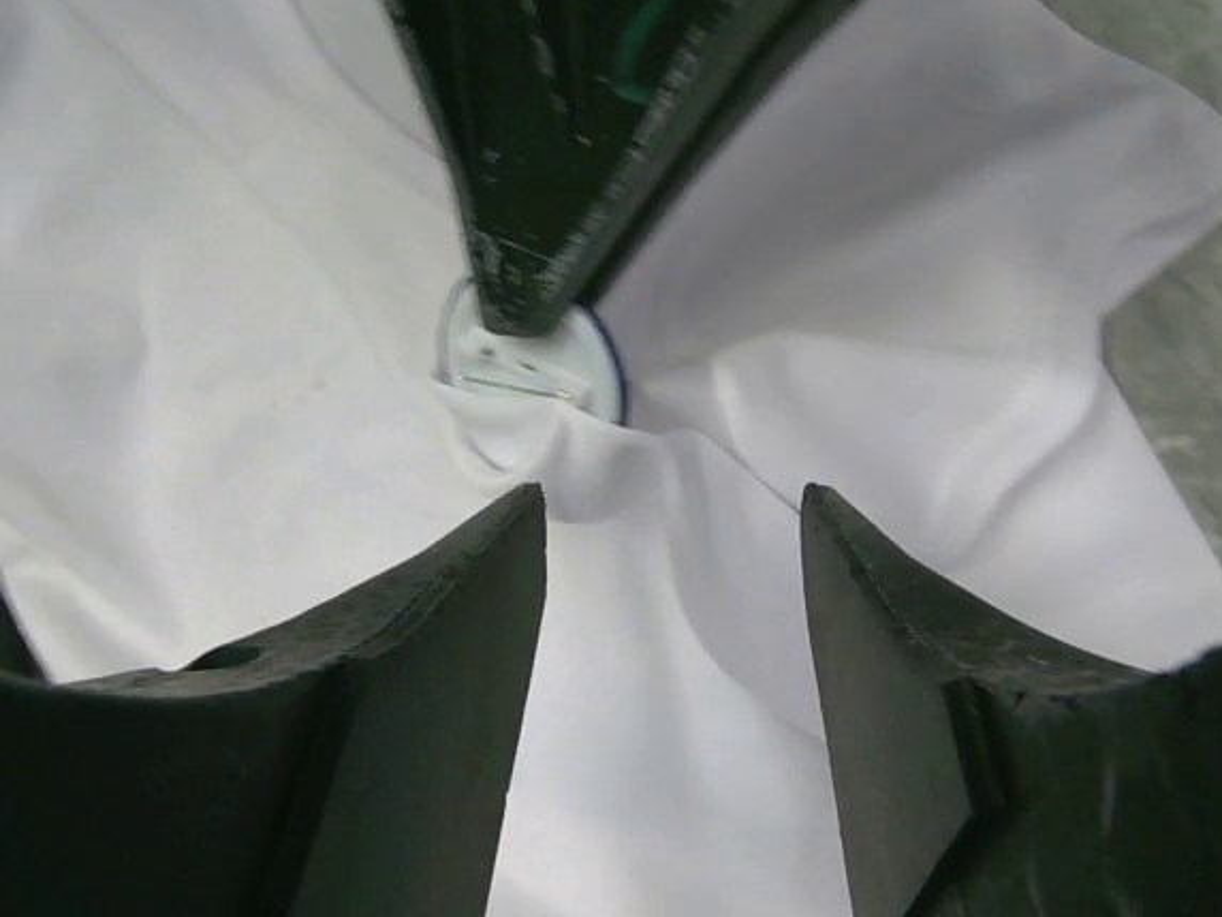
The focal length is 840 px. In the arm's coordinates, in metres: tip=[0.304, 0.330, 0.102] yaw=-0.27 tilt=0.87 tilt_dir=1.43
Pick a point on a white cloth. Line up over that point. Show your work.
White cloth: at (862, 313)
Going straight down, the gripper lands at: (731, 462)
Gap right in the image ≈ 0.036 m
Gap up in the image ≈ 0.040 m
Image right, in the arm's axes = (cos(yaw), sin(yaw)) = (cos(-0.27), sin(-0.27)) = (0.964, -0.267)
Image up, in the arm's axes = (-sin(yaw), cos(yaw)) = (0.267, 0.964)
Move = gap right · image right + gap up · image up = 0.036 · (0.964, -0.267) + 0.040 · (0.267, 0.964) = (0.045, 0.029) m
New position = tip + move = (0.304, 0.330) + (0.045, 0.029) = (0.349, 0.359) m
Length of the move = √(0.045² + 0.029²) = 0.054 m
Lined up to begin with (within 0.02 m)? 0.054 ≥ 0.02, so no
